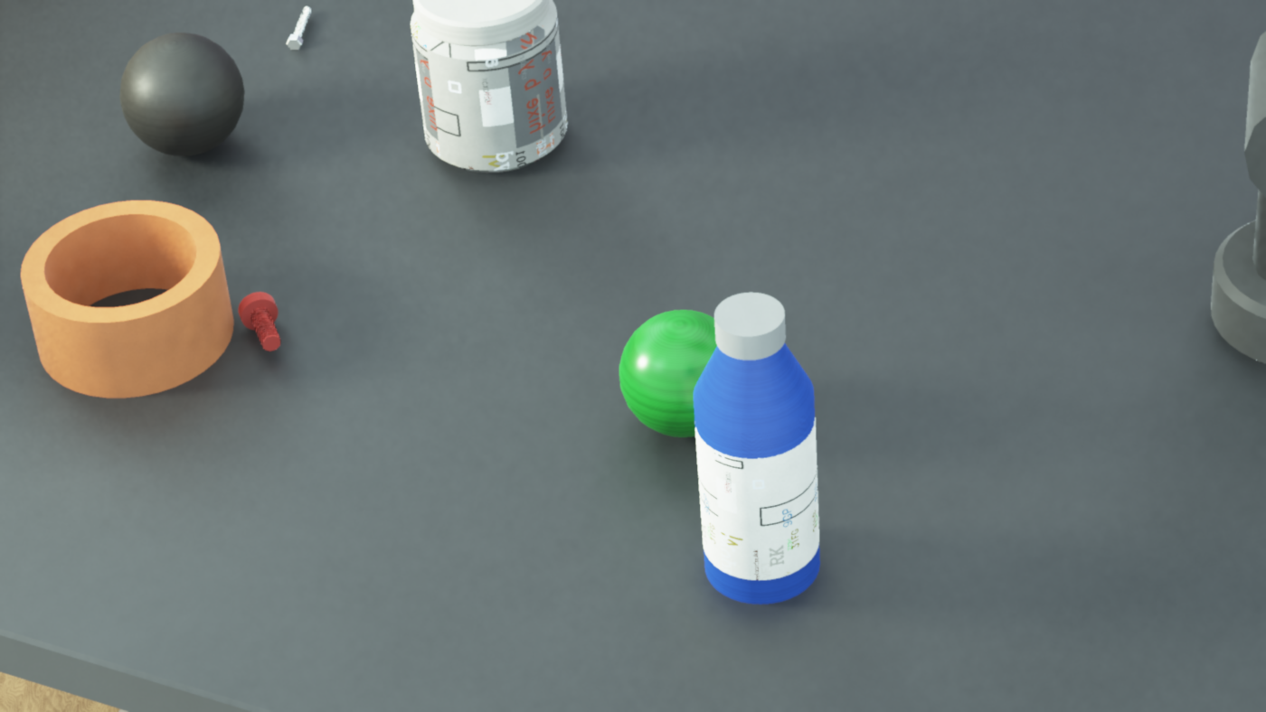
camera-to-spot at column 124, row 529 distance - 4.8 ft
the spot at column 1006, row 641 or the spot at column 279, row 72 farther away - The spot at column 279, row 72
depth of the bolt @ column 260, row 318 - 5.1 ft
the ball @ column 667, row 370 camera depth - 4.8 ft
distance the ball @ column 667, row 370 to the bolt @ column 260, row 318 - 0.8 ft
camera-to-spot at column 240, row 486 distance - 4.9 ft
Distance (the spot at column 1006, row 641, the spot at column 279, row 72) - 2.0 ft
